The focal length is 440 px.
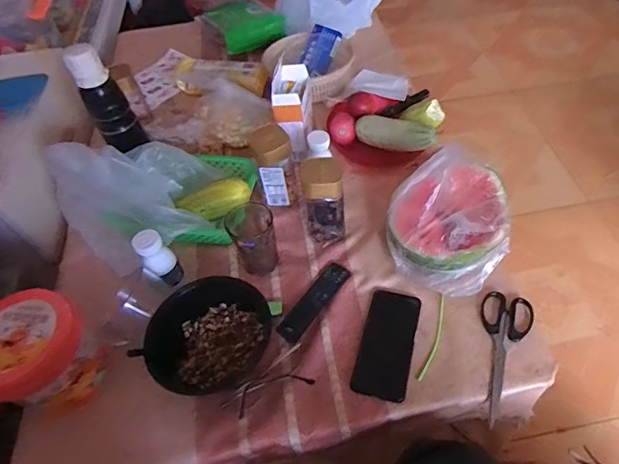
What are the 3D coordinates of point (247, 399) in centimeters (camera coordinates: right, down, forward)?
(-8.3, 22.8, 60.8)

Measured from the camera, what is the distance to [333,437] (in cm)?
58.4

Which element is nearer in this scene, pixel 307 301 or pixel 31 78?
pixel 307 301

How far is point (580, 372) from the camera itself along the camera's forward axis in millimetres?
1002

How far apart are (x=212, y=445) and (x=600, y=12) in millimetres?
2242

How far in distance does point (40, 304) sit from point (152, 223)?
0.191 metres

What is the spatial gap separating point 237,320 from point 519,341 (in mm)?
414

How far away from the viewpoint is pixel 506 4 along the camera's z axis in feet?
7.416

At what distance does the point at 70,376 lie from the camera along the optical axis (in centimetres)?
58.8

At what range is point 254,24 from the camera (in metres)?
1.138

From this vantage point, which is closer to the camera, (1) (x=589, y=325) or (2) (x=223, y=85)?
(2) (x=223, y=85)

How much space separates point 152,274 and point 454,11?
7.138ft

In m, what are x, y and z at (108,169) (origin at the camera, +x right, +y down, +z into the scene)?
(-0.324, -0.102, 0.742)

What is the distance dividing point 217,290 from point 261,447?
22.7 cm

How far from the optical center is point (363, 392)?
0.605 meters

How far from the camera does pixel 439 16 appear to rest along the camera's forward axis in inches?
84.71

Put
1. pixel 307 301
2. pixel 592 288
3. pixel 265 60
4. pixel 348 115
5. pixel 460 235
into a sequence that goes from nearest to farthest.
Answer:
pixel 460 235, pixel 307 301, pixel 348 115, pixel 265 60, pixel 592 288

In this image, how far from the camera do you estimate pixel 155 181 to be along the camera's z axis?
30.77 inches

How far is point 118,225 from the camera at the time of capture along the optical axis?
763mm

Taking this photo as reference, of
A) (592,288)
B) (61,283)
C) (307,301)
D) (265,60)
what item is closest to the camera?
(307,301)

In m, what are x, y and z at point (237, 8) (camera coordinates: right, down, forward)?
(-0.182, -0.572, 1.142)

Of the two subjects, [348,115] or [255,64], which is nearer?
[348,115]

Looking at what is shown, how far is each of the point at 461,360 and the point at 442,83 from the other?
4.397ft
